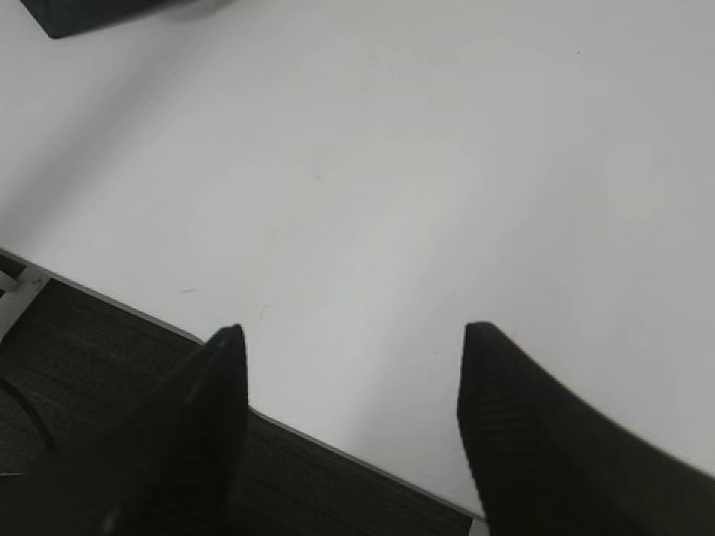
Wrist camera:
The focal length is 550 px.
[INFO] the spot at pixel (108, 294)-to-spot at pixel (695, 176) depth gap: 0.058 m.
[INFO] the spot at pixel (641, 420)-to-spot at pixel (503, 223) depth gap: 0.066 m.
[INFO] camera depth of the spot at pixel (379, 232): 0.397 m.
